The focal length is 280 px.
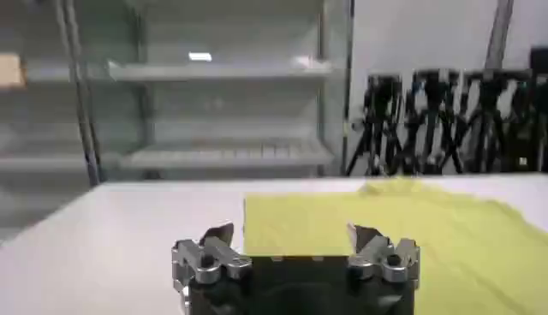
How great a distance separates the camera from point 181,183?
63.5cm

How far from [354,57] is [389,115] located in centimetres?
57.4

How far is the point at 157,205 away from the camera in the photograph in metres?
0.537

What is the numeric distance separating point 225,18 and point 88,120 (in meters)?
0.809

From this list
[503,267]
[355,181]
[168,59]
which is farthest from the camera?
[168,59]

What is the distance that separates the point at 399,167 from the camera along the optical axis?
133.2 cm

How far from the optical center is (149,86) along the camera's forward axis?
4.742 feet

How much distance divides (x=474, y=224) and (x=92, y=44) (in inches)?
51.41

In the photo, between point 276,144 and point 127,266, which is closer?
point 127,266

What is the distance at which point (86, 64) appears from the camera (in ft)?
3.347

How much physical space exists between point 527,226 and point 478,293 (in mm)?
218

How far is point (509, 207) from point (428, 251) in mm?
240

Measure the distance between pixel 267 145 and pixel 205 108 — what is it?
507 millimetres

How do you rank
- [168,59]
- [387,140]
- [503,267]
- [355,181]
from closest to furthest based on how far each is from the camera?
[503,267] → [355,181] → [387,140] → [168,59]

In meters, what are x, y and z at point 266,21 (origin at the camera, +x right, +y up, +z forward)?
(-0.041, 0.706, 1.425)

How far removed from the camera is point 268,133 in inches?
59.21

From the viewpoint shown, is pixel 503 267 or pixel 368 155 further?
pixel 368 155

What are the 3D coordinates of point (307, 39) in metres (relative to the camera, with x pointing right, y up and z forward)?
(0.171, 0.629, 1.461)

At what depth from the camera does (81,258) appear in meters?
0.387

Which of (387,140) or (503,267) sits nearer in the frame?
(503,267)

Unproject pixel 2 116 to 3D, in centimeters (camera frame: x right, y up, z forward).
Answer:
(-124.5, 20.3, 128.8)

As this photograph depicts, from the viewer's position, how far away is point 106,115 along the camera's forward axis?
1.141m

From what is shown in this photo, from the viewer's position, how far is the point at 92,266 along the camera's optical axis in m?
0.370
